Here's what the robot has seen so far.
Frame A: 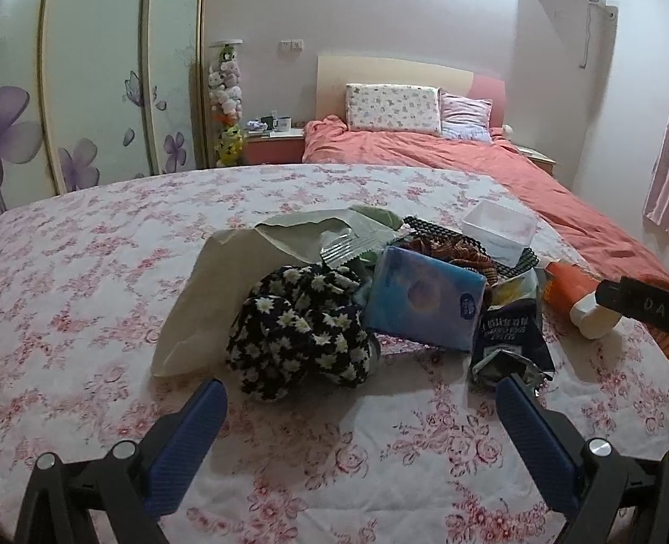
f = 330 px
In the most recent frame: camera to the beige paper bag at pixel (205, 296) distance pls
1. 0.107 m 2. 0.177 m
2. 0.177 m
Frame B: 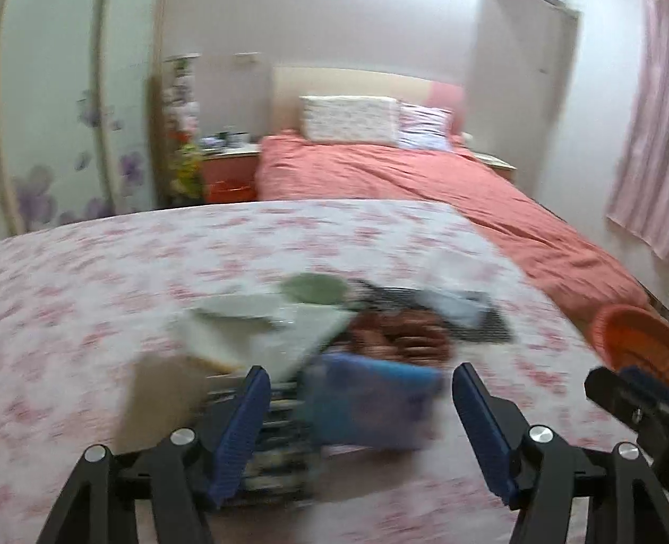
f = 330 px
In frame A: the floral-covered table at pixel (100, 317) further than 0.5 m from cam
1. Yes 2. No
2. No
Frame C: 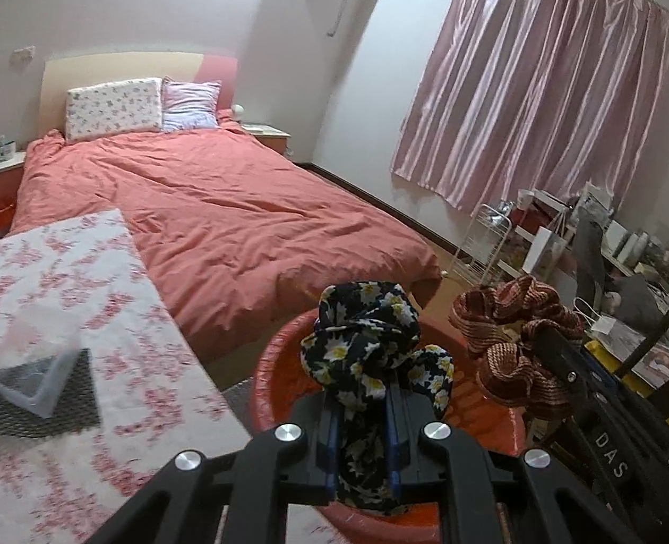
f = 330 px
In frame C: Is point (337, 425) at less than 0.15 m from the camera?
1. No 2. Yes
2. Yes
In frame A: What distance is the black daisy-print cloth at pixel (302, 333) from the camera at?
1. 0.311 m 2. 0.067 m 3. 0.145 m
3. 0.145 m
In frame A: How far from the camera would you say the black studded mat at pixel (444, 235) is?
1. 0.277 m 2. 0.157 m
1. 0.277 m
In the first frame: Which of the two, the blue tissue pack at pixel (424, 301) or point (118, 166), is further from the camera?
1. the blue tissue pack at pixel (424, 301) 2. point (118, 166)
2. point (118, 166)
